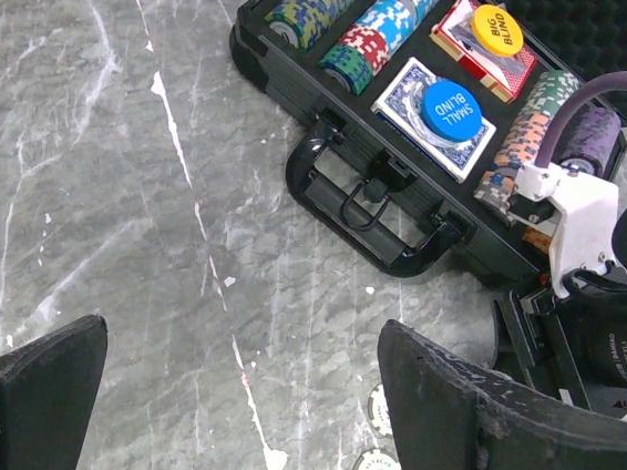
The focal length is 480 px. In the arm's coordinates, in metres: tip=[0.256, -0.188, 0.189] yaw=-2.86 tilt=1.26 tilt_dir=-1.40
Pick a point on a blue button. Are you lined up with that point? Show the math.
Blue button: pixel (451, 111)
Where the gripper would land if it went straight down: (160, 387)
Offset right in the picture ≈ 0.185 m
Offset up in the picture ≈ 0.198 m
Picture right, in the arm's axes = (cos(yaw), sin(yaw)) = (cos(-2.86), sin(-2.86)) = (-0.961, -0.278)
Picture up, in the arm's axes = (-sin(yaw), cos(yaw)) = (0.278, -0.961)
Move = offset right · picture right + offset up · picture up = 0.185 · (-0.961, -0.278) + 0.198 · (0.278, -0.961) = (-0.123, -0.242) m
New position = tip + move = (0.256, -0.188) + (-0.123, -0.242) = (0.133, -0.430) m
Length of the move = √((-0.123)² + (-0.242)²) = 0.271 m
Lined up (within 0.02 m)? 0.271 ≥ 0.02, so no
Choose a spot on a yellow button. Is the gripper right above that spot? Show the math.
Yellow button: pixel (496, 30)
Where the gripper would land if it went straight down: (160, 387)
Offset right in the picture ≈ 0.242 m
Offset up in the picture ≈ 0.293 m
Picture right, in the arm's axes = (cos(yaw), sin(yaw)) = (cos(-2.86), sin(-2.86)) = (-0.961, -0.278)
Picture up, in the arm's axes = (-sin(yaw), cos(yaw)) = (0.278, -0.961)
Move = offset right · picture right + offset up · picture up = 0.242 · (-0.961, -0.278) + 0.293 · (0.278, -0.961) = (-0.151, -0.349) m
New position = tip + move = (0.256, -0.188) + (-0.151, -0.349) = (0.105, -0.537) m
Length of the move = √((-0.151)² + (-0.349)²) = 0.380 m
Lined up (within 0.02 m)? 0.380 ≥ 0.02, so no
